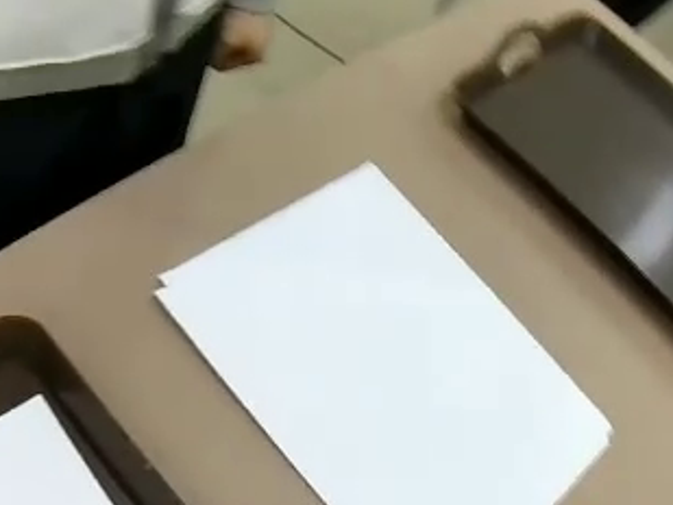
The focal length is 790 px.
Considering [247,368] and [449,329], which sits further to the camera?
[449,329]

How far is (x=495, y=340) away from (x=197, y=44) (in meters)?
0.399

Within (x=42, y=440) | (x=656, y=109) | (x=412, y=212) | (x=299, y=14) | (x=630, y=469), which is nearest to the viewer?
(x=42, y=440)

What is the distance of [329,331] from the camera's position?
56.2 centimetres

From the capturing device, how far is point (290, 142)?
0.654m

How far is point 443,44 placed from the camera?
0.788m

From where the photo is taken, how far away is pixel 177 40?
675 mm

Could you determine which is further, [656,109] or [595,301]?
[656,109]

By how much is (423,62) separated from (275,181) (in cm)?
23.4

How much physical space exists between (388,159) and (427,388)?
21.2 cm

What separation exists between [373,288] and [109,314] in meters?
0.197

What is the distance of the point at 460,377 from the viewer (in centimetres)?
57.3

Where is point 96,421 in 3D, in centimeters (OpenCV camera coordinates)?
(-14.6, 10.3, 45.7)

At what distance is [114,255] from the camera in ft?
1.794

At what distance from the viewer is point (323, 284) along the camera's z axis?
23.00 inches

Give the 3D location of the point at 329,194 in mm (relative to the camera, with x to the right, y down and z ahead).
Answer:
(-5, -47, 633)

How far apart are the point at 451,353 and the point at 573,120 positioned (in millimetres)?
324

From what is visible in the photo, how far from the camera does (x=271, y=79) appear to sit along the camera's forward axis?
6.495 feet

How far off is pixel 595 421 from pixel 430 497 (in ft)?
0.533

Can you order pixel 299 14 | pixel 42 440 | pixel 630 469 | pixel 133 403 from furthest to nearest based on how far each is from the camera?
pixel 299 14, pixel 630 469, pixel 133 403, pixel 42 440

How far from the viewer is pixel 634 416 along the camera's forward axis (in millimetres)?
601

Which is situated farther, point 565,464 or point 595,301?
point 595,301

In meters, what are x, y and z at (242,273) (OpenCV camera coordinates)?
(-0.068, 0.015, 0.569)
